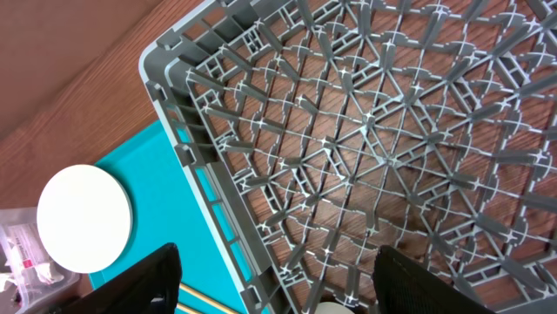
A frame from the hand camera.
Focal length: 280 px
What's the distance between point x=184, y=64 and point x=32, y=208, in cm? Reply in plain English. roughly 40 centimeters
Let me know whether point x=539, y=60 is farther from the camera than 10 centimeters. yes
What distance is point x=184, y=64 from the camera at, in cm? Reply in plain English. Somewhere near 41 centimeters.
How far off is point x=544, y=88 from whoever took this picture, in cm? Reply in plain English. 30 centimeters, roughly.
